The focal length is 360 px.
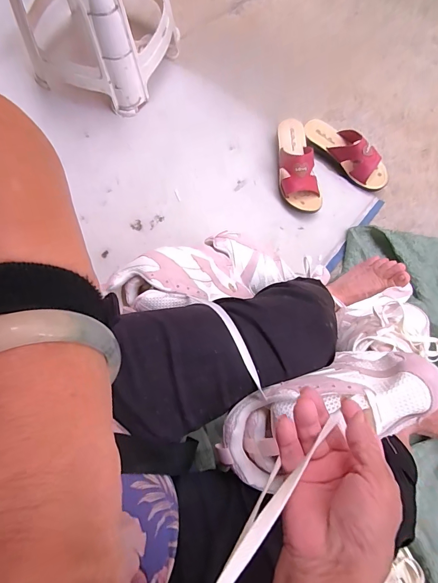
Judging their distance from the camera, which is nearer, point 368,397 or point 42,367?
point 42,367

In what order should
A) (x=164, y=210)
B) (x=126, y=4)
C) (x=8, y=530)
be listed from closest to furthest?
(x=8, y=530), (x=164, y=210), (x=126, y=4)

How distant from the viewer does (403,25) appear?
3.137ft

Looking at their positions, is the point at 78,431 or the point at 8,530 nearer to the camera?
the point at 8,530

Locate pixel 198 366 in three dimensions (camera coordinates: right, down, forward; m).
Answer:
(-0.020, 0.071, 0.336)

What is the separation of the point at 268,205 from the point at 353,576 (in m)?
0.72

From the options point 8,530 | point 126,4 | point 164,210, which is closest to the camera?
point 8,530

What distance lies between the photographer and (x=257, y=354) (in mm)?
349

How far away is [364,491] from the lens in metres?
0.22

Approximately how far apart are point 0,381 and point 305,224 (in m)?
0.77

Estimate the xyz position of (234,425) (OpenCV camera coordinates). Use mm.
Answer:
(16, 134, 356)

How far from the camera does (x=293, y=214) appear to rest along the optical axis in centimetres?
81.5

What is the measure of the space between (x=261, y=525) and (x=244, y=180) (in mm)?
749

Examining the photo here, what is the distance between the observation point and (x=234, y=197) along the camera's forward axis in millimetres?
825

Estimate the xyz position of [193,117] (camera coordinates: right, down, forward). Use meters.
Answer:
(-0.064, -0.435, 0.887)

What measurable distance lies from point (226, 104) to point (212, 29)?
9.90 inches

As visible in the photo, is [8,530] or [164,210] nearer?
[8,530]

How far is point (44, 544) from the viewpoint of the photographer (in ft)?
0.31

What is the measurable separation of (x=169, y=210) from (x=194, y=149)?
0.17 metres

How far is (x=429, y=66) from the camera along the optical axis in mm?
920

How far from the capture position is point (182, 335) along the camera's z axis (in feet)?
1.16

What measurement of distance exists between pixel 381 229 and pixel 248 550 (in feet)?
2.48

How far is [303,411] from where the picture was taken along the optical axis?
0.25 metres
